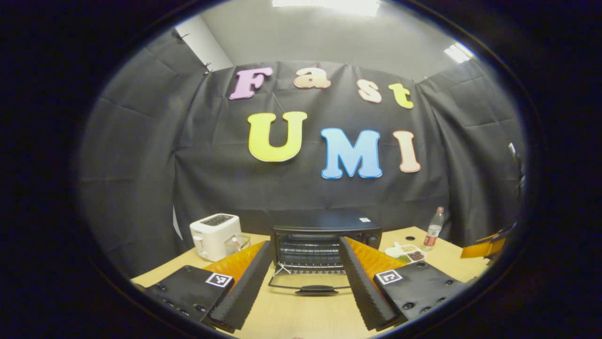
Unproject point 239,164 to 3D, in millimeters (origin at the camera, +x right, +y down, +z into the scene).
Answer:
(-346, -44, 785)

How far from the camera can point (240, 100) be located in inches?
32.93

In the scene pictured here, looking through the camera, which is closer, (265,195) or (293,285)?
(293,285)

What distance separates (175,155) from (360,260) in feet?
3.481

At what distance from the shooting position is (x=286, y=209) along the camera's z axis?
787 mm

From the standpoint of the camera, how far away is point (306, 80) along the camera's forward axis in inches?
34.10

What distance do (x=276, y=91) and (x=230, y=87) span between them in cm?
37.0

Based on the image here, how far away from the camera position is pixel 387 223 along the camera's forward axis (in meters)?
0.741

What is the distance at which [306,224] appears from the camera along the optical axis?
46.3cm

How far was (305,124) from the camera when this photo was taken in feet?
2.708

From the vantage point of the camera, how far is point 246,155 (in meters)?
0.789

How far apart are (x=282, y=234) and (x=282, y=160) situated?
451 millimetres

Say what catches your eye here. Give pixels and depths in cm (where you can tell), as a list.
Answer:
- bottle (433,228)
- white toaster (215,235): 43.3 cm

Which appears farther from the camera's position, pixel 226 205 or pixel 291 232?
pixel 226 205

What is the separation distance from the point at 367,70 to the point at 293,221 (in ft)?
4.358

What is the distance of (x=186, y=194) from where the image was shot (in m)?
0.738

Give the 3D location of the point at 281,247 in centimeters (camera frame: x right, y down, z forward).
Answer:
(-7.2, 30.2, 46.4)

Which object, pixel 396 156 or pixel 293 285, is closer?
pixel 293 285
